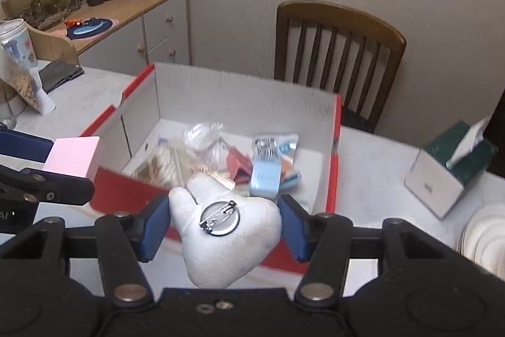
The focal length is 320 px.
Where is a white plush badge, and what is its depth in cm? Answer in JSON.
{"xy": [216, 261], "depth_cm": 12.0}
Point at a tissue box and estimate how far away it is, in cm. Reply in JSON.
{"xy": [435, 185], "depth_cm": 36.0}
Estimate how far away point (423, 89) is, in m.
1.017
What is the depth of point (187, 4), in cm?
116.6
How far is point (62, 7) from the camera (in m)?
0.859
